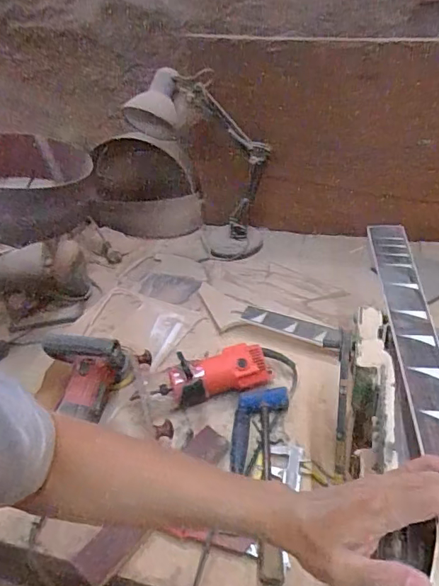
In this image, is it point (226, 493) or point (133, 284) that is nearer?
point (226, 493)

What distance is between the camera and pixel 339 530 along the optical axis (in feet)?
1.198

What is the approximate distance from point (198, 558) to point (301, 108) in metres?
0.805

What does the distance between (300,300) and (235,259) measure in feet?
0.703

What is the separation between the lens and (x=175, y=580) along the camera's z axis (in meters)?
0.645

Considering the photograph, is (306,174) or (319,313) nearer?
(319,313)

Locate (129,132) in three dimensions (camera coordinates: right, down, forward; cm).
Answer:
(-23.0, -41.0, 123.4)

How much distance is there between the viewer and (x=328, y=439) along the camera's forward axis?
2.493 ft

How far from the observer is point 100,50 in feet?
3.803

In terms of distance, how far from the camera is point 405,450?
1.520ft

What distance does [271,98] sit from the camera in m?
0.976

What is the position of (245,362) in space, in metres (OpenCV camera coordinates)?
(0.045, 0.119, 0.833)

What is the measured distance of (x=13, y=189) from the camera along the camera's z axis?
0.808 m

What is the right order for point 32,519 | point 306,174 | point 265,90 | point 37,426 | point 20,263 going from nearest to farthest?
point 37,426 < point 32,519 < point 20,263 < point 265,90 < point 306,174

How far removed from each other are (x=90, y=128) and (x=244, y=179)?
0.463 meters

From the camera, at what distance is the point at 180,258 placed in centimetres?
121.5

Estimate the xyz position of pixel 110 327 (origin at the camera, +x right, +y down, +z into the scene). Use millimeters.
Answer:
(-231, 72, 1042)

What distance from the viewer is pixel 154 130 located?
3.609 ft

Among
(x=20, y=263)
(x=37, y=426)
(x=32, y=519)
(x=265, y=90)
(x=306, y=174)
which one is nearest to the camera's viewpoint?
(x=37, y=426)

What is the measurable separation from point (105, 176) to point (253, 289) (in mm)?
555

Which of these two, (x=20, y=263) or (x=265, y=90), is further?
(x=265, y=90)

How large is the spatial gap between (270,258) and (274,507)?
32.14 inches

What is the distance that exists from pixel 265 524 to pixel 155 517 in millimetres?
93
